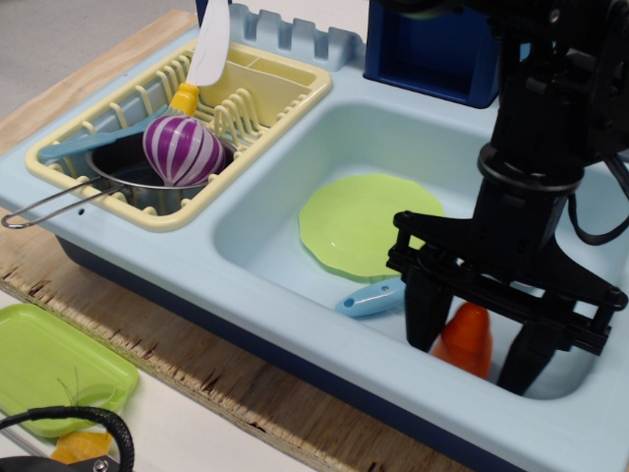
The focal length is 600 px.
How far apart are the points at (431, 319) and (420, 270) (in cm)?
2.9
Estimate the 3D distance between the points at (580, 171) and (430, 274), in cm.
7.6
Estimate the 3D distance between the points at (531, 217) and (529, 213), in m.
0.002
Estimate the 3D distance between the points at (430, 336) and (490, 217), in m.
0.082
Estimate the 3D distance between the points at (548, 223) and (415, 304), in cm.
7.2
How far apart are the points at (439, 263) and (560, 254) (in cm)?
5.2
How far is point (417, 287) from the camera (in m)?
0.275
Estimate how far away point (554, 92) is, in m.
0.205
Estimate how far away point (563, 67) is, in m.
0.225
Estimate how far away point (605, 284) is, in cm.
24.6
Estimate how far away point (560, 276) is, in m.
0.248
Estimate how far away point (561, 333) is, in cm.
24.6
